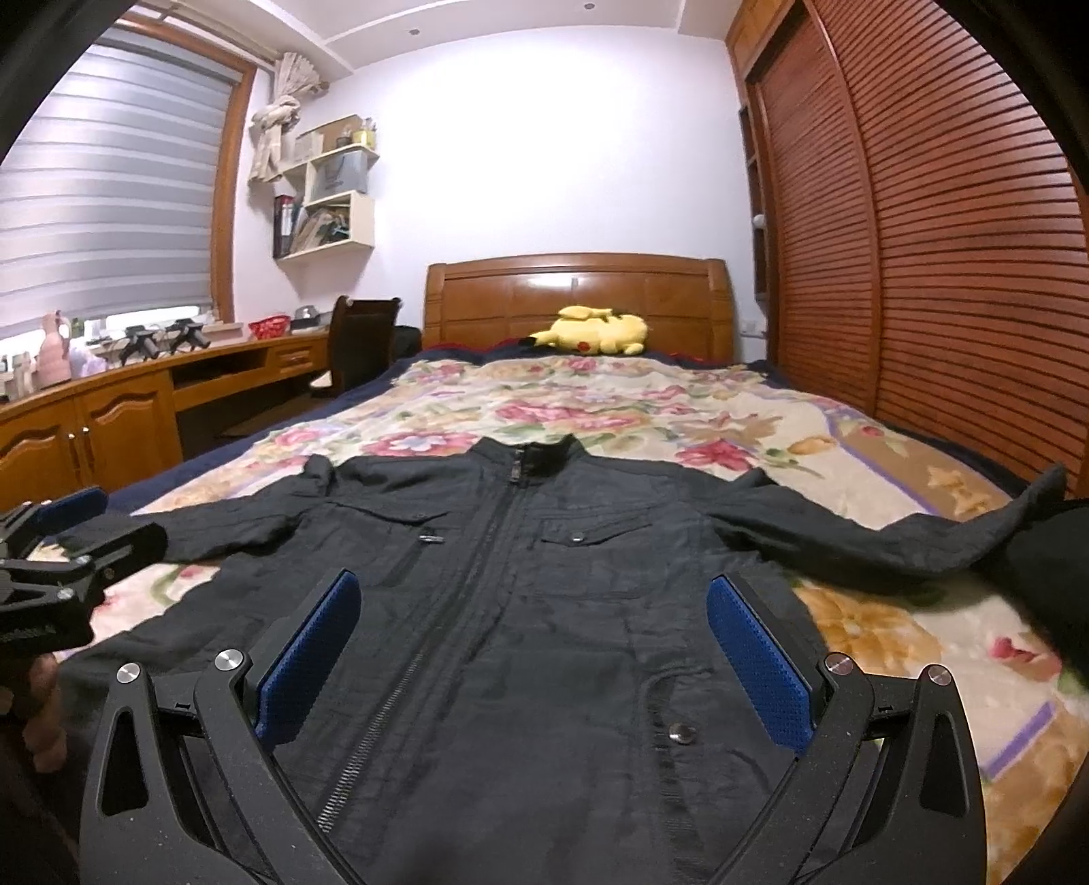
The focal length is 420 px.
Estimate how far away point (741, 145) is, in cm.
153.2
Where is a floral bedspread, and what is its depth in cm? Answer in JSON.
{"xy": [720, 422], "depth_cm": 82.4}
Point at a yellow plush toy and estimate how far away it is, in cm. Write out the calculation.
Location: (587, 330)
Opposite edges: (551, 327), (646, 335)
Apparent span = √((646 − 551)² + (335 − 327)²) = 95 px
Physical span ≈ 39.4 cm
Distance from the camera = focal length × physical span / apparent span = 420 × 39.4 / 95 = 174.2 cm
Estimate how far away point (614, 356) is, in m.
1.621
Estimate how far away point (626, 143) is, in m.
1.654
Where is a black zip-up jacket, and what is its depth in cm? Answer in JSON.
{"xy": [485, 736], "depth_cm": 17.5}
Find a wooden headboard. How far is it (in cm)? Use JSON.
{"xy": [485, 302], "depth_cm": 190.8}
